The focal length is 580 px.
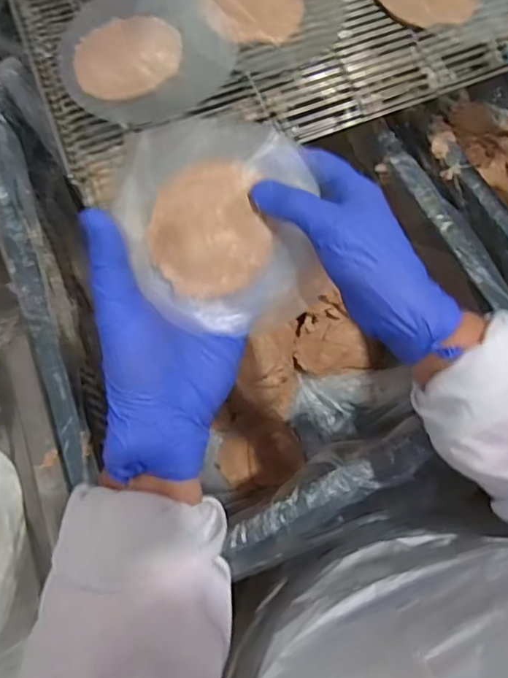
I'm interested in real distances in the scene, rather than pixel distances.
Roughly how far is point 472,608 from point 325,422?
0.448 meters

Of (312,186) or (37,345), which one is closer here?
(312,186)

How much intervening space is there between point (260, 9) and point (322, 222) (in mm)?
213

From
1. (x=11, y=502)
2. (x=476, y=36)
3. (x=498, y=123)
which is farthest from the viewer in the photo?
(x=498, y=123)

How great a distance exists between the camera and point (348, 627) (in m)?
0.289

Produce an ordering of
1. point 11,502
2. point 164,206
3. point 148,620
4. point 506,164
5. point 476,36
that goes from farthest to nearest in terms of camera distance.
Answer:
point 506,164 → point 11,502 → point 476,36 → point 164,206 → point 148,620

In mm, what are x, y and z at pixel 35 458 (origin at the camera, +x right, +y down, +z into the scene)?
(-178, 96, 527)

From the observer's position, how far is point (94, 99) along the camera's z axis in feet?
1.315

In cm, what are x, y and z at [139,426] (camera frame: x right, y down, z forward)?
(-5.8, 4.3, 31.9)

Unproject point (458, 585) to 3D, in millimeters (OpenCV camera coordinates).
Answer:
(94, 111, 270)

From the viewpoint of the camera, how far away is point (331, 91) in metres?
0.412

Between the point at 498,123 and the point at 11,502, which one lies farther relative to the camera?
the point at 498,123

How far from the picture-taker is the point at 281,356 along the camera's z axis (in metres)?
0.644

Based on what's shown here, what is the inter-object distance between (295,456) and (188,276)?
1.215ft

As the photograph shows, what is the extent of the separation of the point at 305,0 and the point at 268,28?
0.039 metres

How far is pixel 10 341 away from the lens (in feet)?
1.842

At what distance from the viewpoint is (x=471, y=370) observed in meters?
0.306

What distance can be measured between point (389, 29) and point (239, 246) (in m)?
0.228

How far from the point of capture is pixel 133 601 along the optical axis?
29.9cm

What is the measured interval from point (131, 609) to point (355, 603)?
4.35 inches

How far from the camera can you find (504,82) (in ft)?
2.480

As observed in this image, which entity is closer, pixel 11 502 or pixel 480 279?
pixel 480 279

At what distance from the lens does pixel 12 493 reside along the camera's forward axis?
53.1 centimetres
